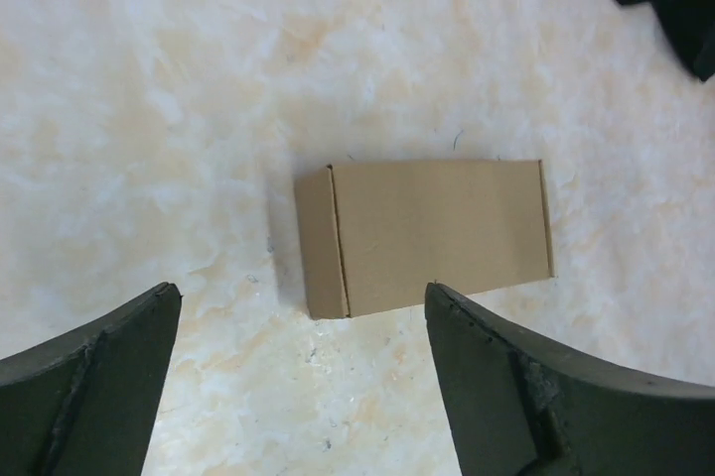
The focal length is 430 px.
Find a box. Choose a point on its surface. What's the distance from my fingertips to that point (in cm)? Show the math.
Where the fingertips would meet: pixel (300, 293), depth ~ 14.9 cm
Box: pixel (415, 223), depth ~ 26.7 cm
Ahead = object depth - fingertip depth = 26.7 - 14.9 = 11.8 cm
Right of the fingertips ~ 7.1 cm
Down from the fingertips ~ -2.8 cm
Distance = sqrt(ahead**2 + right**2 + down**2) = sqrt(11.8**2 + 7.1**2 + (-2.8)**2) = 14.1 cm
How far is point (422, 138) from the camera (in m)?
0.334
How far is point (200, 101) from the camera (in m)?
0.271
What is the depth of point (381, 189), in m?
0.259
